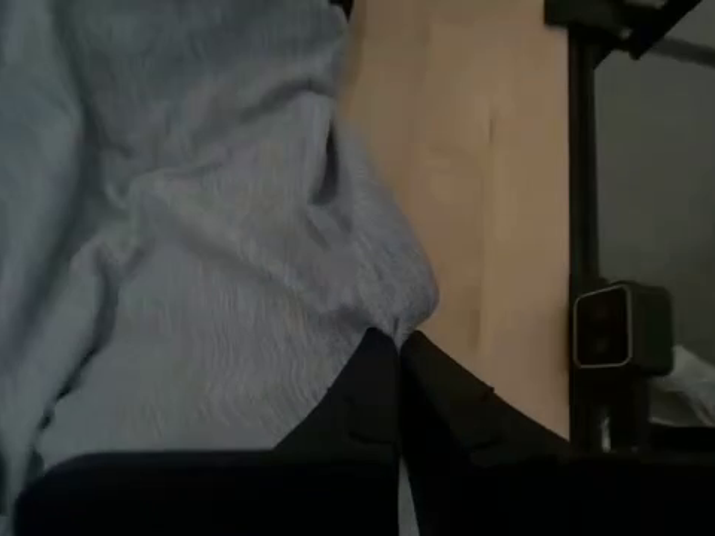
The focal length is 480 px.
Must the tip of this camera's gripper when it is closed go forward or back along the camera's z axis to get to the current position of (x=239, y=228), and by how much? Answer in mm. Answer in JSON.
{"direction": "forward", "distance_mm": 124}

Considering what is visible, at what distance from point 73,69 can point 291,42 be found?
0.363 feet

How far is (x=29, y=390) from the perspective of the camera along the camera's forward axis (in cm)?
21.1

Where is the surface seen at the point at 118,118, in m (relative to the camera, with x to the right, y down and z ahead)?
(-0.125, -0.078, 0.251)

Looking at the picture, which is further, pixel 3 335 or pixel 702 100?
pixel 702 100

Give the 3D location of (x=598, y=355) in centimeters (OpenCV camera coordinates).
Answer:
(12.9, 4.7, 25.7)

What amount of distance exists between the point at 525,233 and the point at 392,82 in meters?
0.131

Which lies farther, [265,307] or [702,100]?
[702,100]

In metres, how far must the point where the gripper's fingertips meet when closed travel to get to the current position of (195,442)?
0.141

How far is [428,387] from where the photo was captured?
77mm

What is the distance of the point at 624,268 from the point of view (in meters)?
1.220

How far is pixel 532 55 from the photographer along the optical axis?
13.58 inches

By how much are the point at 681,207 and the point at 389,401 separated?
5.006 ft

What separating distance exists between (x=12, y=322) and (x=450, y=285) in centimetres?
22.3

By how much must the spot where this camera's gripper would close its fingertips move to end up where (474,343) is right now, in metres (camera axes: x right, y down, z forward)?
(0.058, 0.024, 0.170)

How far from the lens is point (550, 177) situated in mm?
319

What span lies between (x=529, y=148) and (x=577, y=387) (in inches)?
6.19

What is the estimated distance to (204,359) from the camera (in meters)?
0.223

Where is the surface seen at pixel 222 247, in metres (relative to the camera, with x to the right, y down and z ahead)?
(-0.065, -0.010, 0.231)

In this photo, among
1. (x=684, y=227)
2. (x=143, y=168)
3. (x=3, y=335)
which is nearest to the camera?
(x=3, y=335)

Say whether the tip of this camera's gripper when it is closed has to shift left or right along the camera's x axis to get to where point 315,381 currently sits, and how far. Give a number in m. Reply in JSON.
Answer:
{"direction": "left", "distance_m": 0.030}

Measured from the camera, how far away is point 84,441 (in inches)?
8.15

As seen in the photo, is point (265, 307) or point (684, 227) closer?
point (265, 307)

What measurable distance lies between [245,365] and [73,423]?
0.078 m

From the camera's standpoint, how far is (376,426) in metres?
0.064

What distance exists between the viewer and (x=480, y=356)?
0.278 meters

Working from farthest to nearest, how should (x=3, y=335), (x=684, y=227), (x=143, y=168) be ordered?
(x=684, y=227), (x=143, y=168), (x=3, y=335)
